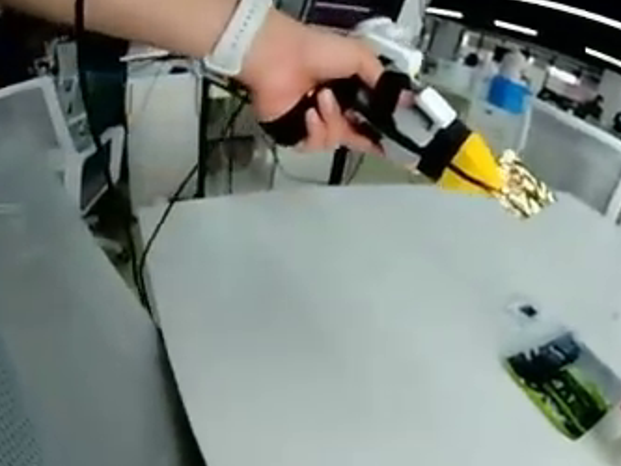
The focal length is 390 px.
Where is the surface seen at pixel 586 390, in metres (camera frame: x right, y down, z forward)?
(0.290, 0.155, 0.316)

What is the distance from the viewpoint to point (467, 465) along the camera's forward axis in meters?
0.244

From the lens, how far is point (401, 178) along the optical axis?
2864 mm

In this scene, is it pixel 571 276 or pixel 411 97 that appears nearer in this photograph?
pixel 411 97

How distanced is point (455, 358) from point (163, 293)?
30.1 centimetres

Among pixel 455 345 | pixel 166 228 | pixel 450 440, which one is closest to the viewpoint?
pixel 450 440

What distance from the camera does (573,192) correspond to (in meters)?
1.108

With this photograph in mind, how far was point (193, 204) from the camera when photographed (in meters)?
0.560

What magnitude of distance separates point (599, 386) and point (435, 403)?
8.42 inches

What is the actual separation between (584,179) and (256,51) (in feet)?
4.004

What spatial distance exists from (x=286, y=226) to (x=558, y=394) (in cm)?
39.0

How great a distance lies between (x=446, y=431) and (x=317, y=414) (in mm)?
106

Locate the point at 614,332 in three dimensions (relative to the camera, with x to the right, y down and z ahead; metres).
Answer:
(0.430, 0.123, 0.427)

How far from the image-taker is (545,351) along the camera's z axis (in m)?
0.367

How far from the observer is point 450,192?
0.750 meters

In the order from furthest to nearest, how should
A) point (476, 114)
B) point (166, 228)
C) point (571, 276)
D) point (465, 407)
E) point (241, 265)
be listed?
point (476, 114) → point (571, 276) → point (166, 228) → point (241, 265) → point (465, 407)

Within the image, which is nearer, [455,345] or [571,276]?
[455,345]

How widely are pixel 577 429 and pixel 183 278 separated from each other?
1.404 ft

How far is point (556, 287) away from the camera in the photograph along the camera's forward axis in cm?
50.1

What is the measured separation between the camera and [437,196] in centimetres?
71.6

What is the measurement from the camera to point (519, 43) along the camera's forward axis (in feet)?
15.061

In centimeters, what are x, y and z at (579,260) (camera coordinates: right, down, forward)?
(49.6, 2.9, 61.4)

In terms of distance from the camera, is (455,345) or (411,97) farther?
(455,345)
